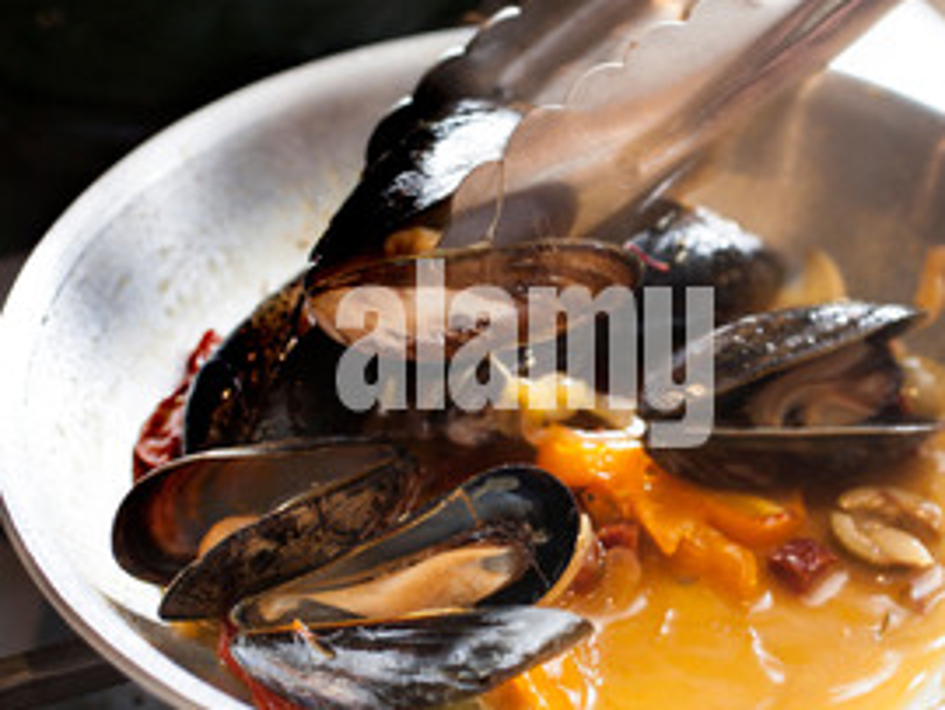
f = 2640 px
1. Judging by the image, how wide do you think the mussel at (x=425, y=603) is? Answer in centimetres. Return JSON.
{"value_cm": 3.6}
2. how long is the mussel at (x=425, y=603) actually, not in the image
Answer in centimetres. Return JSON.
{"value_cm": 7.1}
3. I want to know how far the mussel at (x=425, y=603) is from the camera. Answer in centimetres. Return JSON.
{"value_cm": 52.4}
